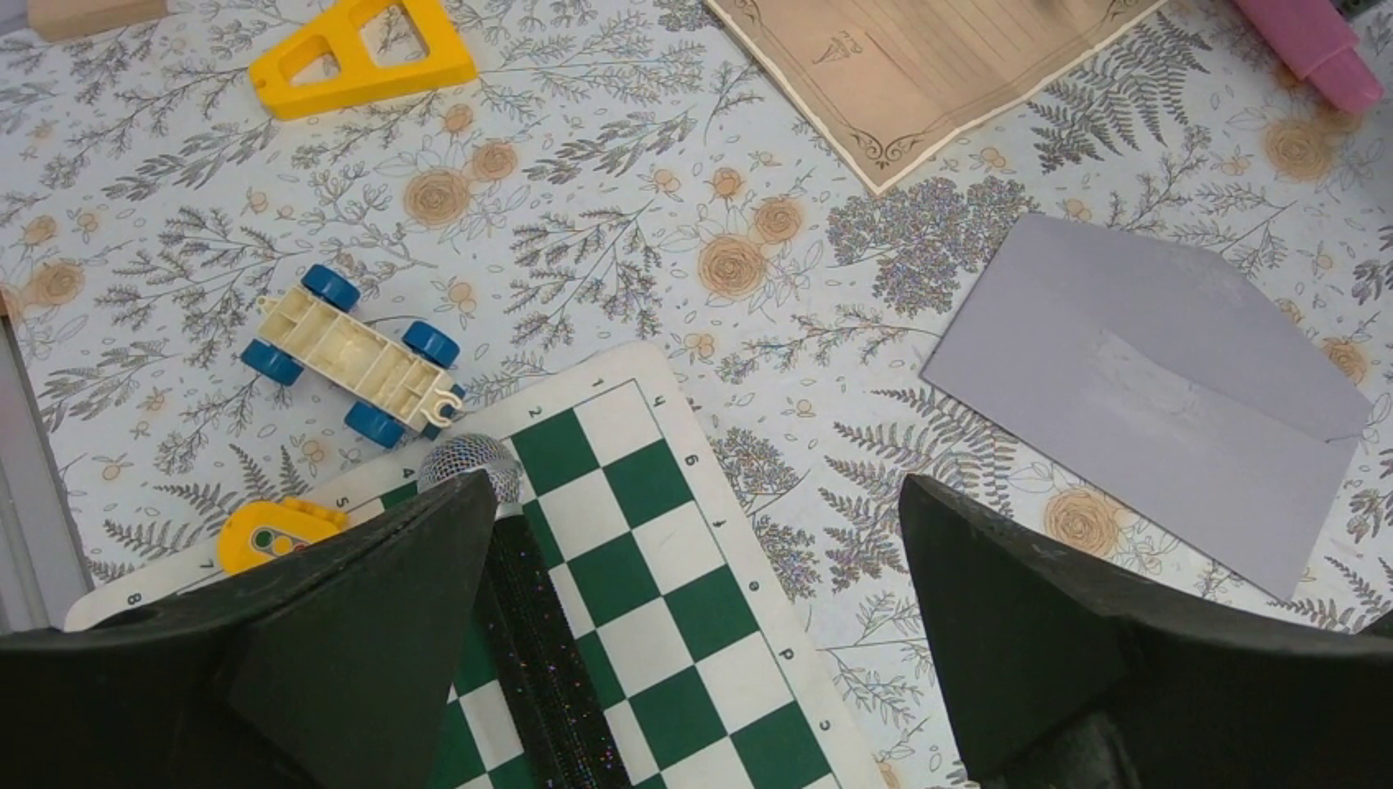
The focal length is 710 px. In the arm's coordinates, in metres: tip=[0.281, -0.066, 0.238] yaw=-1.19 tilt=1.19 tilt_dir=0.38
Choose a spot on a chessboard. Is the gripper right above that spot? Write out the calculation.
Chessboard: at (728, 715)
Going straight down, the gripper lands at: (693, 574)
Error right in the picture ≈ 0.017 m
Error up in the picture ≈ -0.067 m
Picture right, in the arm's axes = (cos(yaw), sin(yaw)) = (cos(-1.19), sin(-1.19)) = (0.372, -0.928)
Picture up, in the arm's axes = (-sin(yaw), cos(yaw)) = (0.928, 0.372)
Move = error right · picture right + error up · picture up = 0.017 · (0.372, -0.928) + (-0.067) · (0.928, 0.372) = (-0.056, -0.041) m
New position = tip + move = (0.281, -0.066) + (-0.056, -0.041) = (0.225, -0.107) m
Distance to move = √((-0.056)² + (-0.041)²) = 0.069 m
Lined up (within 0.02 m)? 0.069 ≥ 0.02, so no
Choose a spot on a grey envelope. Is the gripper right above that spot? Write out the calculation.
Grey envelope: at (1114, 349)
Going straight down, the gripper lands at: (693, 574)
Error right in the picture ≈ 0.239 m
Error up in the picture ≈ 0.124 m
Picture right, in the arm's axes = (cos(yaw), sin(yaw)) = (cos(-1.19), sin(-1.19)) = (0.372, -0.928)
Picture up, in the arm's axes = (-sin(yaw), cos(yaw)) = (0.928, 0.372)
Move = error right · picture right + error up · picture up = 0.239 · (0.372, -0.928) + 0.124 · (0.928, 0.372) = (0.204, -0.176) m
New position = tip + move = (0.281, -0.066) + (0.204, -0.176) = (0.485, -0.242) m
Distance to move = √(0.204² + (-0.176)²) = 0.269 m
Lined up (within 0.02 m)? 0.269 ≥ 0.02, so no
